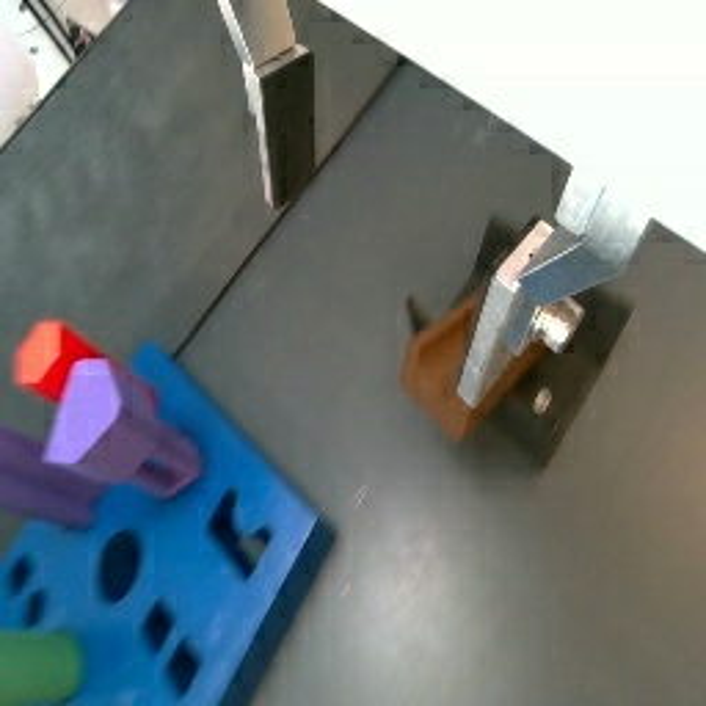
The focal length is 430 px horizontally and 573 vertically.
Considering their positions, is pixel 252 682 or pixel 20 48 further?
pixel 20 48

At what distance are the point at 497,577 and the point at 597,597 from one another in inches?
2.49

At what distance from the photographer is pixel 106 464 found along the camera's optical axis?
27.6 cm

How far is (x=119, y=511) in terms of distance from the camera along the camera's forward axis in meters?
0.362

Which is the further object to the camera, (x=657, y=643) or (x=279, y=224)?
(x=279, y=224)

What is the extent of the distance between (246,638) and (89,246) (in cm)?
32.0

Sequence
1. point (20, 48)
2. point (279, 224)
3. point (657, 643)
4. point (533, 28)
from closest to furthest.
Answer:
point (533, 28)
point (657, 643)
point (279, 224)
point (20, 48)

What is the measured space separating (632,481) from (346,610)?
0.220 m

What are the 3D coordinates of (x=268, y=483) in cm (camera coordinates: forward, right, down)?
(33.0, -5.8, 7.3)

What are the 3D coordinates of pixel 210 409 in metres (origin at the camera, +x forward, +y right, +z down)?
(0.369, -0.114, 0.034)

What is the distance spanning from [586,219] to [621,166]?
0.026 meters

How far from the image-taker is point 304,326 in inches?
16.91

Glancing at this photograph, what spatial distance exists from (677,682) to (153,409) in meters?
0.363

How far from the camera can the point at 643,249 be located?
13.97 inches

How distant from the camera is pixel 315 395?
1.316 feet

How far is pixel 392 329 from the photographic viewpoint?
0.400 metres

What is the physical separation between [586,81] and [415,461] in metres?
0.304

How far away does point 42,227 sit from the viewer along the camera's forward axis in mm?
410

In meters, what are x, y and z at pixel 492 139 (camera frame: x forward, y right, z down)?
(0.438, 0.150, -0.166)

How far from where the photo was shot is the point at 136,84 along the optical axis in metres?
0.422

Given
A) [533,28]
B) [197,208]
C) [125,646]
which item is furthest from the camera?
[197,208]

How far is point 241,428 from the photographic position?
413 millimetres

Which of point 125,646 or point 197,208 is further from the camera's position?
point 197,208
